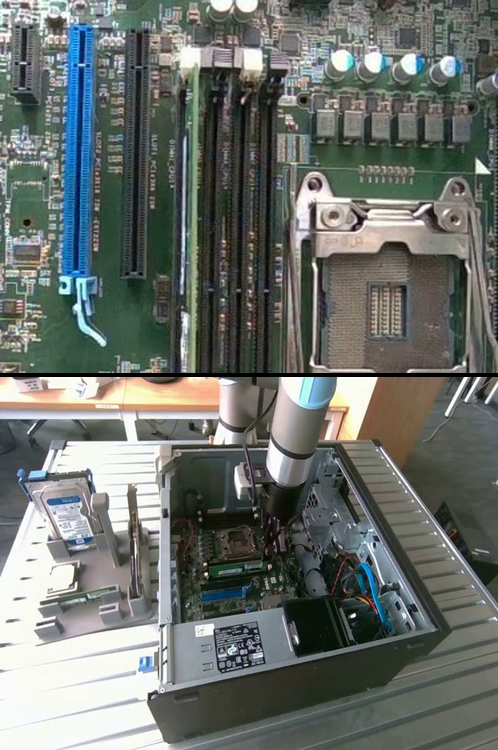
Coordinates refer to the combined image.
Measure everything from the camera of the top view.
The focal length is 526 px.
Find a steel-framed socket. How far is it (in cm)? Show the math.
Position in the image: (391, 302)
Endpoints: (283, 308), (488, 306)
Span in the image = √((488 − 283)² + (308 − 306)²) = 205 px
Actual span ≈ 7.9 cm
Depth = focal length × actual span ÷ span in the image = 526 × 7.9 ÷ 205 = 20.3 cm
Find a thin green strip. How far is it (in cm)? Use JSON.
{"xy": [188, 244], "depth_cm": 19.0}
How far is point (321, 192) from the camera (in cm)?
20.0
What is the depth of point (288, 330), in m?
0.197
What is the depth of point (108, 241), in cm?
19.7
